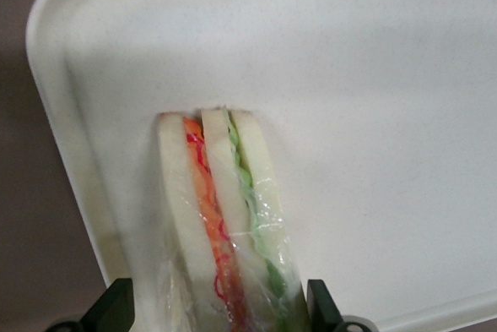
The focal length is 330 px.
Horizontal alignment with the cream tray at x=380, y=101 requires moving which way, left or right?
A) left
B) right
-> B) right
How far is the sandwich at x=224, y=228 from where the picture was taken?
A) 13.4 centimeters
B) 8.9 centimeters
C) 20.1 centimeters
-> A) 13.4 centimeters
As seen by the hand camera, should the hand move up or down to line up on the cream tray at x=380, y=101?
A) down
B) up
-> B) up
